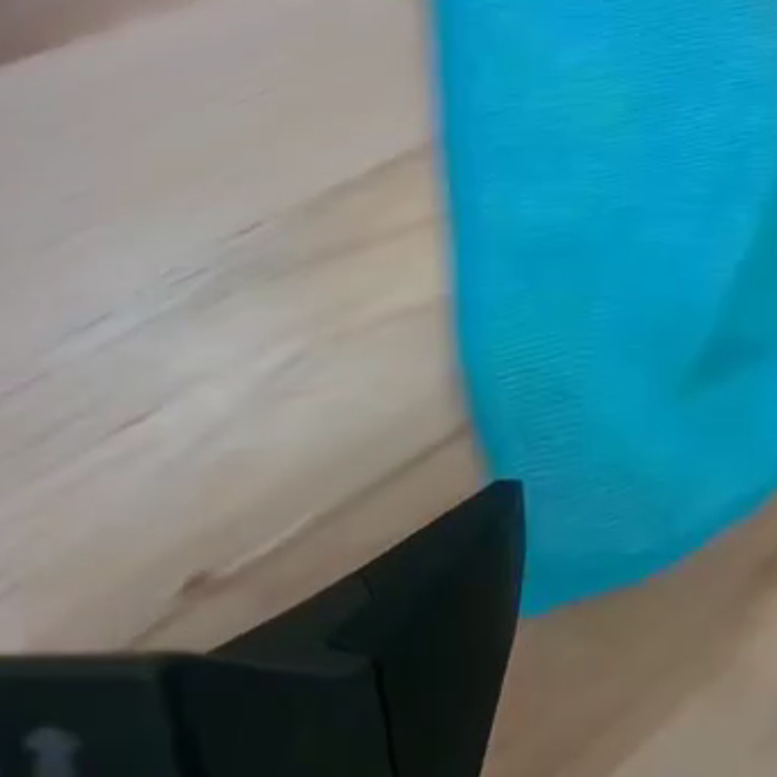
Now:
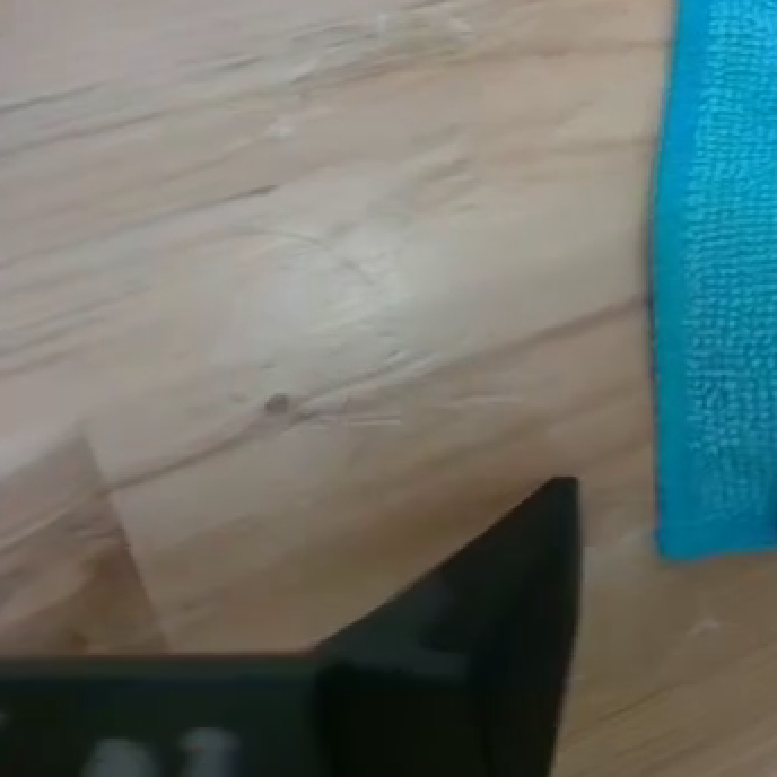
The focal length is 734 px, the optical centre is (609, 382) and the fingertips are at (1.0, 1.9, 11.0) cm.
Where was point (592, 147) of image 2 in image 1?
[399, 314]
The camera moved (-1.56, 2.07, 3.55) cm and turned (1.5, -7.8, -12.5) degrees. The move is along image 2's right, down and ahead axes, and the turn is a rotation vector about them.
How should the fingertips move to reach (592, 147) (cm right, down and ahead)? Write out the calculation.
In image 1: (399, 314)
Lens distortion: small
Without the rotation = (399, 314) rotated by (-1.5, 7.8, 12.5) degrees = (520, 303)
Shift in y = 303 - 147 = 156 px
Pixels from centre = 303 - 382 = -79 px
Depth = (focal length · move down - pixels from centre · move ahead) / shift = (734 · 2.07 - (-79) · 3.55) / 156 = (1519.38 - (-280.45)) / 156 = 1799.83 / 156 = 11.5 cm
Right of the camera = (x - centre x) · depth / focal length = (592 - 609) · 11.5 / 734 = -0.3 cm
Down from the camera = (y - centre y) · depth / focal length = (147 - 382) · 11.5 / 734 = -3.7 cm
From the fingertips = (right, down, depth) - fingertips = (-0.3, -3.7, 11.5) - (1.0, 1.9, 11.0) = (-1.3, -5.6, 0.5) cm
Is that point where the fingertips would close? no
